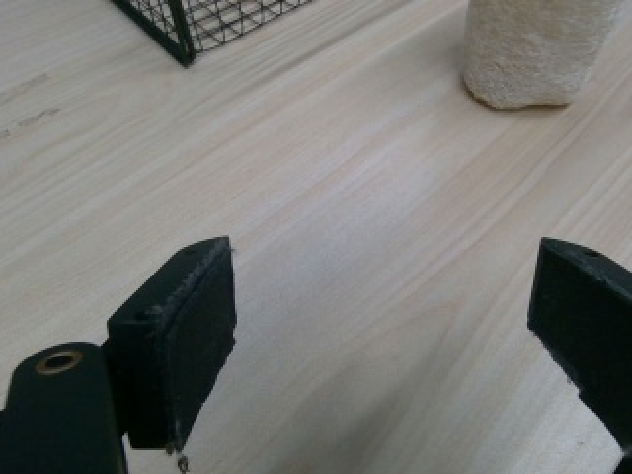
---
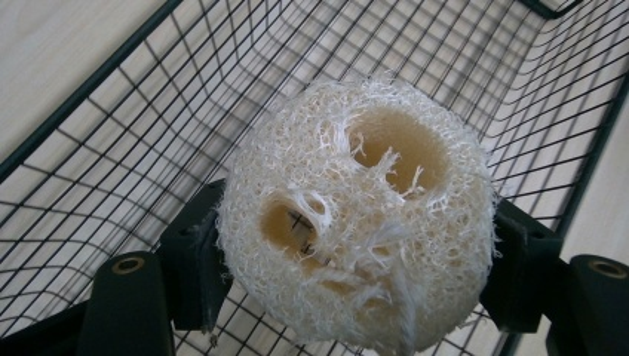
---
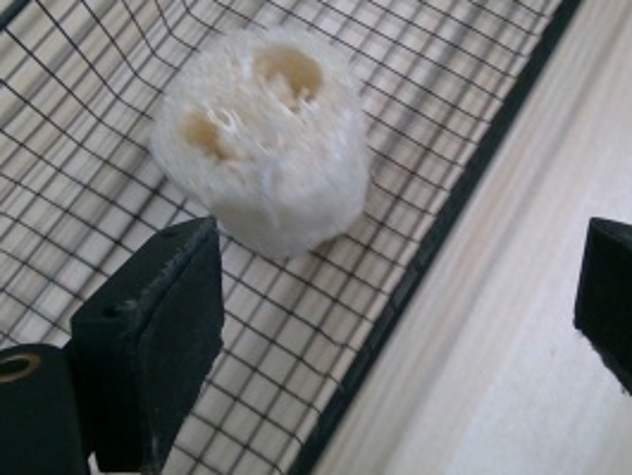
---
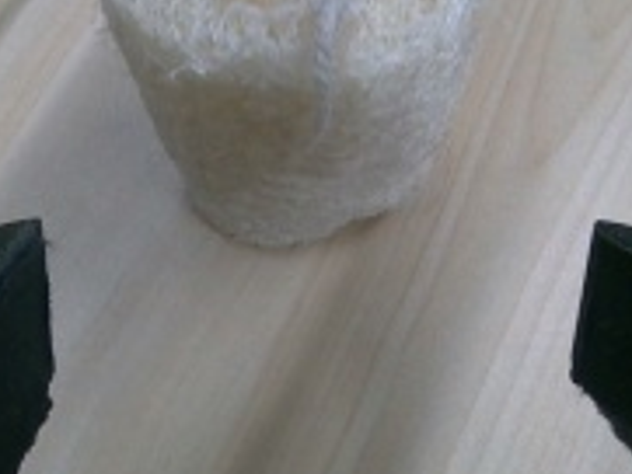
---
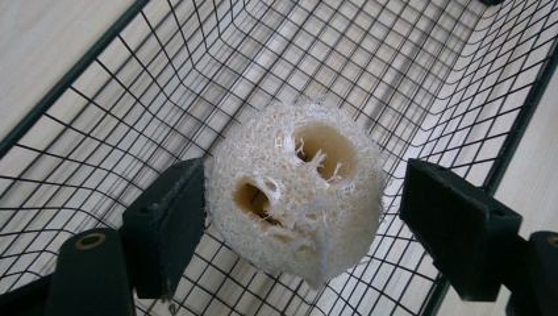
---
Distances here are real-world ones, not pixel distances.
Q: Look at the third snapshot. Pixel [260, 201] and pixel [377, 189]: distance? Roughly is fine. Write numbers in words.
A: Four inches
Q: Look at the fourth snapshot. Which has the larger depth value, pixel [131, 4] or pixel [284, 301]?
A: Pixel [284, 301]
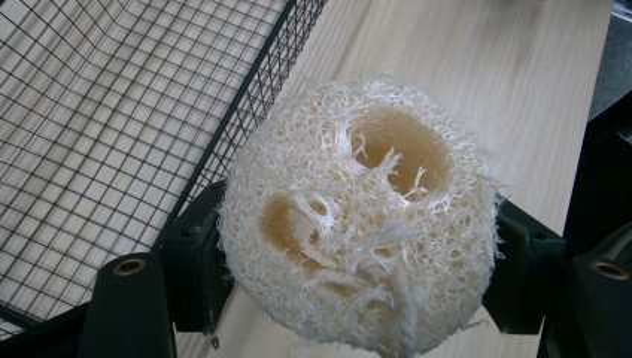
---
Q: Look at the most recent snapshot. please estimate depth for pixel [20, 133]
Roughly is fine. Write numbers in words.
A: Nine inches
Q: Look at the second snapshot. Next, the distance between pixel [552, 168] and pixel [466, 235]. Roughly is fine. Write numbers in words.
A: Seven inches
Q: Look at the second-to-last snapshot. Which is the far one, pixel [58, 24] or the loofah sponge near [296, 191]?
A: Pixel [58, 24]
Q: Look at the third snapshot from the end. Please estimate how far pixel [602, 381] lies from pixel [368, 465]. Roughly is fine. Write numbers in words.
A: Three inches
